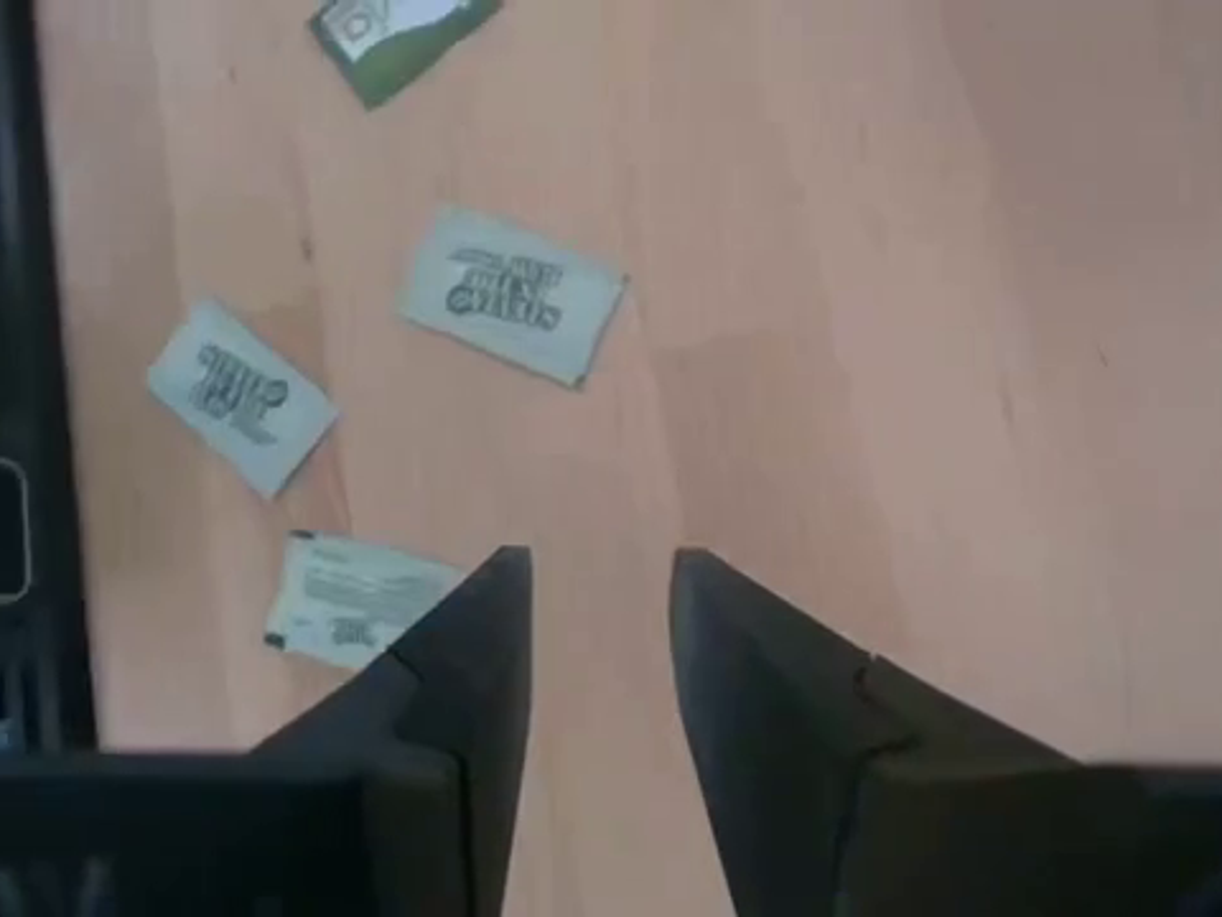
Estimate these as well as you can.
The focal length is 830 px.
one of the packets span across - 3.7 cm
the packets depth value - 23.7 cm
